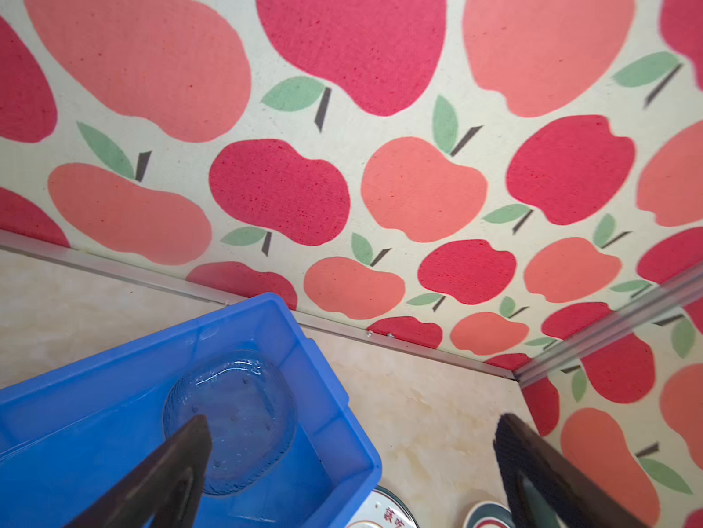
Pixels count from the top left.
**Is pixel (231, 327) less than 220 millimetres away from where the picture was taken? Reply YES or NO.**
NO

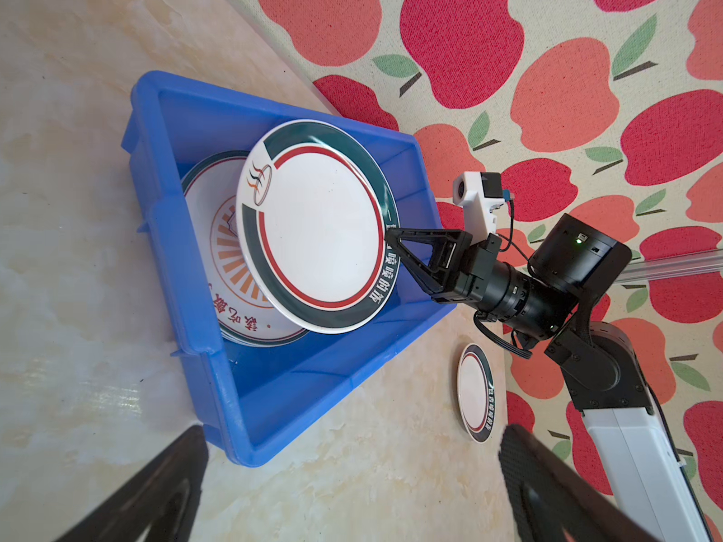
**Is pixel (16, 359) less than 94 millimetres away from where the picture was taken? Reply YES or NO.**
NO

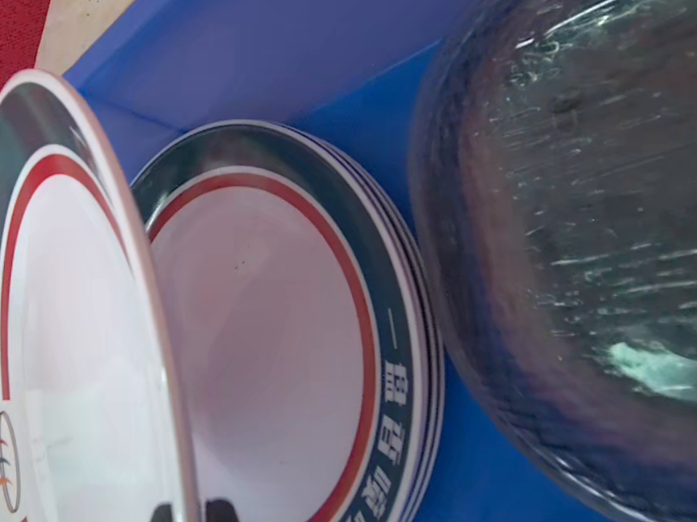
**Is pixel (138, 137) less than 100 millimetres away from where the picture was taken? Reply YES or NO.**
NO

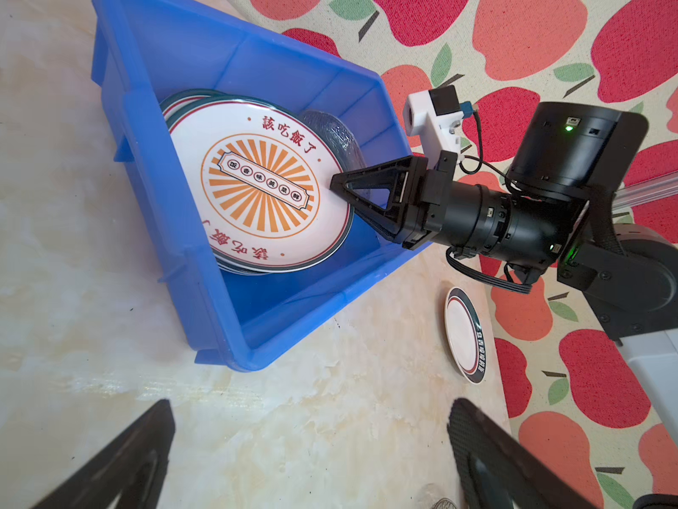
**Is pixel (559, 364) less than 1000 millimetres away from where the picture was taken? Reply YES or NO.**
YES

